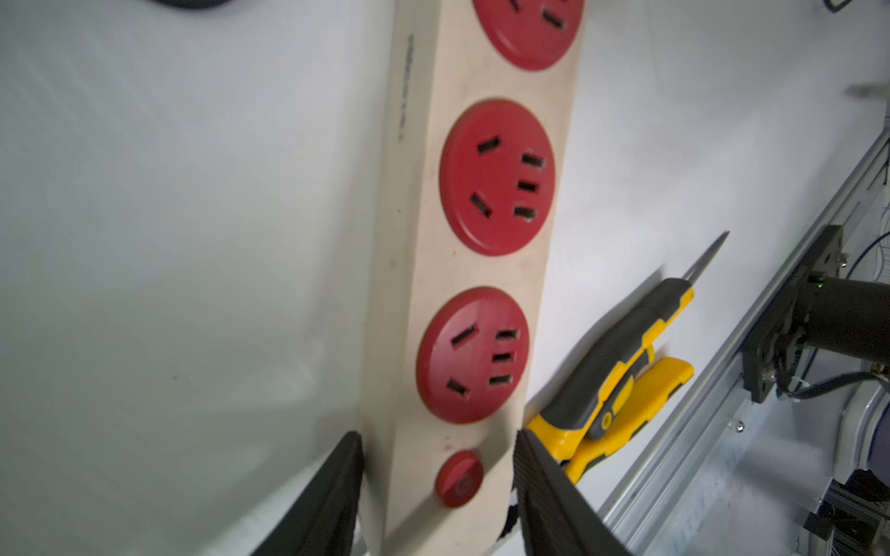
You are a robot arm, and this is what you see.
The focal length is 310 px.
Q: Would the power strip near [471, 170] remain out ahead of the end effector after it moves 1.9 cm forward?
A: no
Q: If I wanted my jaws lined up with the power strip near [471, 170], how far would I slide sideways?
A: right: 0.7 cm
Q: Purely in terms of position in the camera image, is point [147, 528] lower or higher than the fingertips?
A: lower
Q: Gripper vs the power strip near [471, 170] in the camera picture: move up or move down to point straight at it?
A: up
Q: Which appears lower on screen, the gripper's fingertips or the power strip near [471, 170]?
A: the gripper's fingertips
